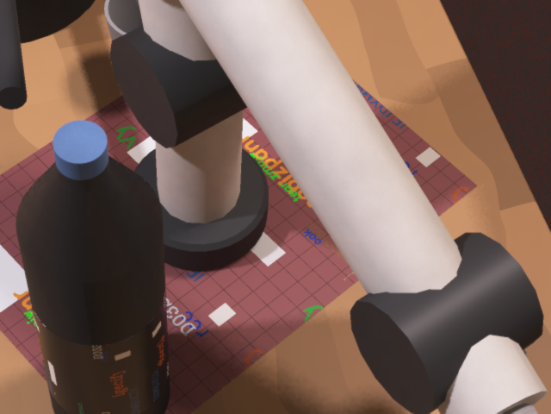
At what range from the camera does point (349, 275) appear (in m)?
1.087

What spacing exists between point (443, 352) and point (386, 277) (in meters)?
0.059

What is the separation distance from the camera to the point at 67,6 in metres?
1.200

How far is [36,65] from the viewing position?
46.94 inches

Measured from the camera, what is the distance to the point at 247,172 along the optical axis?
109.6cm

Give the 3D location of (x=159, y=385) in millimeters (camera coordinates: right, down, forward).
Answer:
(-81, 126, 967)

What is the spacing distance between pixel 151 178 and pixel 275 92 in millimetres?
269

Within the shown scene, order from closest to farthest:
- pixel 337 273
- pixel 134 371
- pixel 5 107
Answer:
pixel 134 371, pixel 5 107, pixel 337 273

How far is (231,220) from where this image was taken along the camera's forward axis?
107.0 cm

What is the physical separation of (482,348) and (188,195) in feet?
0.936

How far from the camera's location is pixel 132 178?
2.659 ft

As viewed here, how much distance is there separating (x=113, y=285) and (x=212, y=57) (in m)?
0.186

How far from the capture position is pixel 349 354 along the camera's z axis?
1049mm

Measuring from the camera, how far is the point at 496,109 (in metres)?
2.188

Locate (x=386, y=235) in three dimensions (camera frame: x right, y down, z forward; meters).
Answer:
(0.069, 0.018, 0.849)

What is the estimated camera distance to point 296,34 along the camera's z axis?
0.840m

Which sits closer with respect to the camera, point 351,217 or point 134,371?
point 351,217

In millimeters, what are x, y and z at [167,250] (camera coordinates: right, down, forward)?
(-84, 34, 1065)

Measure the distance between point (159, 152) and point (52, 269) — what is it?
23.1 cm

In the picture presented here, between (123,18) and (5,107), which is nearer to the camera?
(5,107)

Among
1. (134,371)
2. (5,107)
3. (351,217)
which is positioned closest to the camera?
(351,217)

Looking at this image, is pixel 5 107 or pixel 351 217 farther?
pixel 5 107

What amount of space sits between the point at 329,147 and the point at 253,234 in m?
0.246
